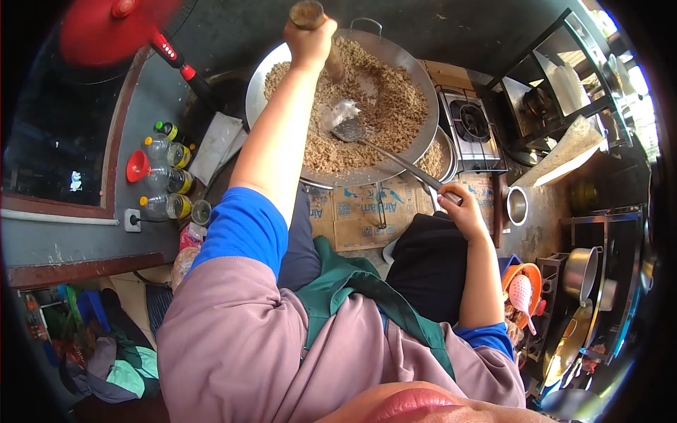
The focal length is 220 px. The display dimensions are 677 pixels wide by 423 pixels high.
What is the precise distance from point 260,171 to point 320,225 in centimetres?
59.6

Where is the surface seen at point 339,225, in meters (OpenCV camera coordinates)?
(0.022, 0.062, 0.857)

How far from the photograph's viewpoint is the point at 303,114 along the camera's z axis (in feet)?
0.967

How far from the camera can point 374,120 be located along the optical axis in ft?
2.361

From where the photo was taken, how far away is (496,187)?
880mm

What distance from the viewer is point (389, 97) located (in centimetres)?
65.0

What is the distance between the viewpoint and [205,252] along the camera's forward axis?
0.189 meters

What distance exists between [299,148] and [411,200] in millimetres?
681

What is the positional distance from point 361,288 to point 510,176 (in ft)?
3.964

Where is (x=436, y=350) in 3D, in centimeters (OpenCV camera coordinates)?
(12.3, 16.9, 19.9)

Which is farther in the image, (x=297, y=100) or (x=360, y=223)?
(x=360, y=223)

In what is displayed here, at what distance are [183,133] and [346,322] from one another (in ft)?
3.569

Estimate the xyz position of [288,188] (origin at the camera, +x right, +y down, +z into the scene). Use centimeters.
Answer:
(-6.6, -3.0, 30.9)

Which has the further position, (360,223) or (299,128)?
(360,223)

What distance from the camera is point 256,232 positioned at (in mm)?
221

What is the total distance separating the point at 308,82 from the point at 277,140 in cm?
10.0

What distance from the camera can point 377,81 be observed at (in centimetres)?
70.1

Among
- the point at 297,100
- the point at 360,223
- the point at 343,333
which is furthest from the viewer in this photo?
the point at 360,223

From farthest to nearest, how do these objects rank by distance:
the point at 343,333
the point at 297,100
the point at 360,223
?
the point at 360,223 > the point at 297,100 > the point at 343,333

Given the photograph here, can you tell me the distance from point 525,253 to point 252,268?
1.425 meters

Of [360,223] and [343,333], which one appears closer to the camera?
[343,333]

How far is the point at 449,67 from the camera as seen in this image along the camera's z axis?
0.950 meters

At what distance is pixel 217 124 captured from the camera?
0.798 metres
